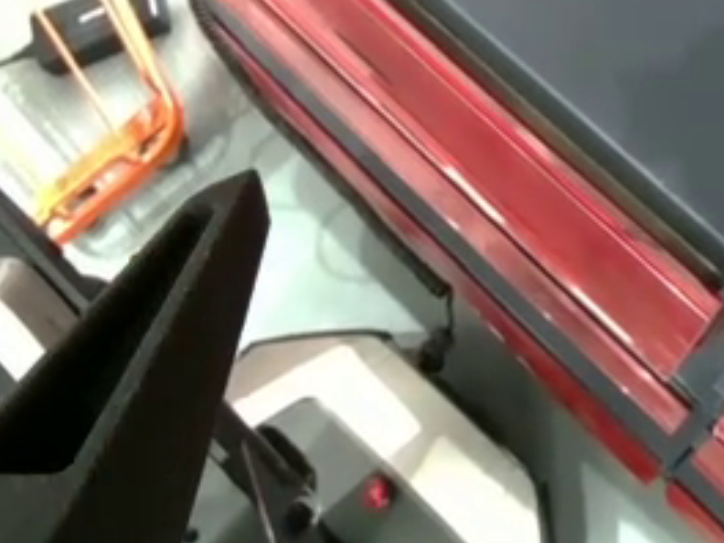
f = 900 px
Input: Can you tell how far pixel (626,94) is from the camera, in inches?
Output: I'd say 8.3 inches.
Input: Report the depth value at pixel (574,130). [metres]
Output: Roughly 0.215 metres.
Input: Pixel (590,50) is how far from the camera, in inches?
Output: Somewhere near 8.5 inches.
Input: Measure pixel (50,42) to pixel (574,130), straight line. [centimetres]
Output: Close to 153.4 centimetres.
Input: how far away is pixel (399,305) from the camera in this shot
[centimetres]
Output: Estimated at 134.1 centimetres.
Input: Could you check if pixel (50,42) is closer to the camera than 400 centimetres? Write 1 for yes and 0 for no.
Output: 1
